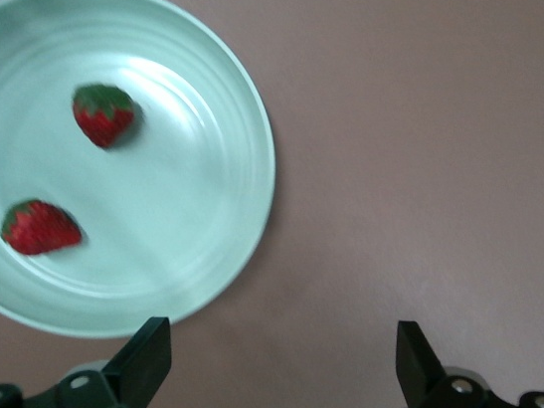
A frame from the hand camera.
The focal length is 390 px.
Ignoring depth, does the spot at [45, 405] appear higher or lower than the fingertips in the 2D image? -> Lower.
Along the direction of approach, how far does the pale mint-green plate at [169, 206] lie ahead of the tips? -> 3.2 in.
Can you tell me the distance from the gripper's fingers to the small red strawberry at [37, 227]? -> 6.2 in.
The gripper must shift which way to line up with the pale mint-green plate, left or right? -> Left.
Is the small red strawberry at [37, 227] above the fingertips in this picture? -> Yes.
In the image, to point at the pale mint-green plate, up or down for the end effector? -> Up.
